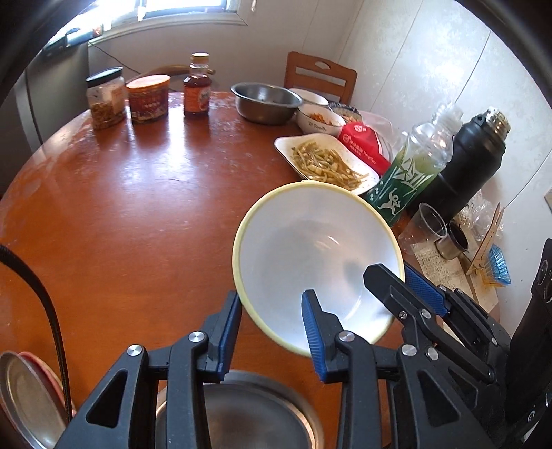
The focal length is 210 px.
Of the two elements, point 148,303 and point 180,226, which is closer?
point 148,303

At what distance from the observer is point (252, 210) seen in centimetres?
12.3

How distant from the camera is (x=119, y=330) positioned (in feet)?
0.522

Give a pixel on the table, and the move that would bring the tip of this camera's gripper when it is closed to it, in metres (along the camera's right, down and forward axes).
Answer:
(138, 215), offset (-0.177, -0.069, 0.104)

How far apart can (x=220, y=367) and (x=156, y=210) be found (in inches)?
9.45

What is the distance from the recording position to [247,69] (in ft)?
3.042

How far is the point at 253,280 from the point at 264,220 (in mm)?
37

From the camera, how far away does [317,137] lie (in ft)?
1.248

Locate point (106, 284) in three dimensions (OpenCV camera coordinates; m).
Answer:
(-0.187, 0.049, 0.179)

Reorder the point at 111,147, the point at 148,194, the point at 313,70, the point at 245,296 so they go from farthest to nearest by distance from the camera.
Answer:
the point at 313,70 > the point at 111,147 > the point at 148,194 > the point at 245,296

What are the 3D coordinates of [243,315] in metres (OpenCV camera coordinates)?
(-0.030, 0.075, 0.203)

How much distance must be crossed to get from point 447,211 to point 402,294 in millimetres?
324

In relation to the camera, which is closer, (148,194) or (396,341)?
(396,341)

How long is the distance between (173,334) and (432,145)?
360mm

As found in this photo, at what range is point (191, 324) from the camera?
0.609ft

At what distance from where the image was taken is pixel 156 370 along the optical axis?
0.061 m

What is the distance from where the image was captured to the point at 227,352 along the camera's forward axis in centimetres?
7.6

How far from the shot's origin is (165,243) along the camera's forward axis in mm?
224
